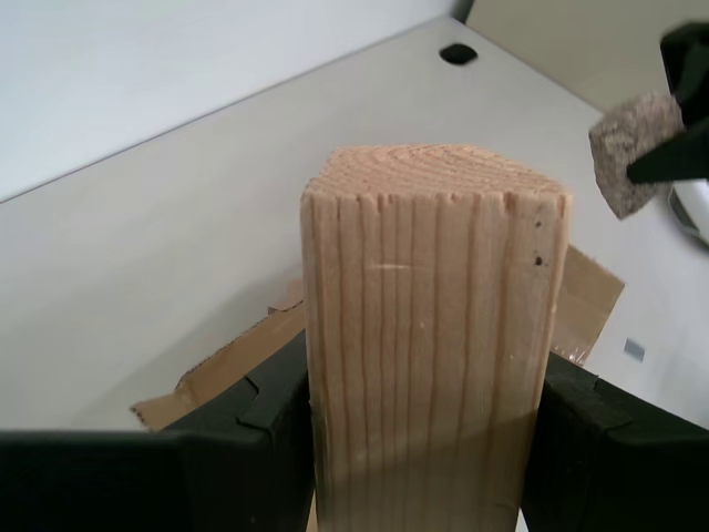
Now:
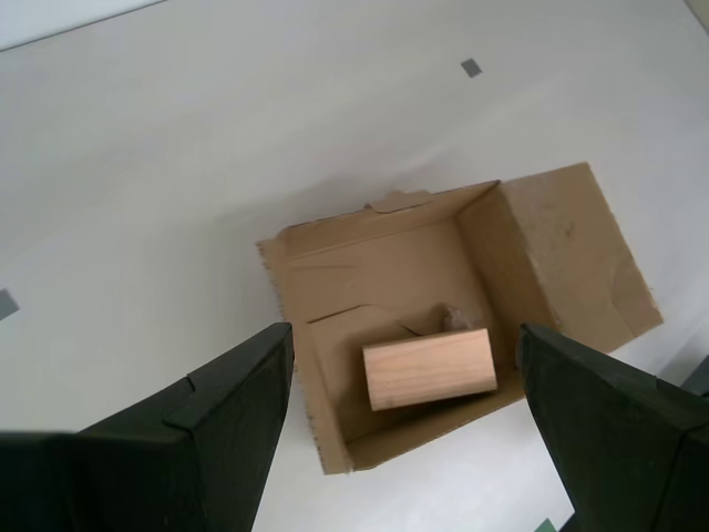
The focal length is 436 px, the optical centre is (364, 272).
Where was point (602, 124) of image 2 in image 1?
hidden
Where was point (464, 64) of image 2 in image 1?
hidden
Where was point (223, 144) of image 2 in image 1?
[142, 300]
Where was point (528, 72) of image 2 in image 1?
hidden
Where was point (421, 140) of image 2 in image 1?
hidden
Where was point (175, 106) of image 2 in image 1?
[83, 272]
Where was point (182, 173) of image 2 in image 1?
[94, 342]
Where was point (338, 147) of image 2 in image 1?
[275, 275]
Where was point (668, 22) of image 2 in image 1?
[557, 105]
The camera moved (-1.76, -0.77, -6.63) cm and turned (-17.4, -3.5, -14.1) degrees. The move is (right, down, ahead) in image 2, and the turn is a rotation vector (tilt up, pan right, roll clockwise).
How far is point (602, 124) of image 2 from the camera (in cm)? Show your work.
In image 1: hidden, so can't triangulate
Depth: about 63.5 cm
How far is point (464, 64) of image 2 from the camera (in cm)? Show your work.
In image 1: hidden, so can't triangulate
Depth: about 59.5 cm
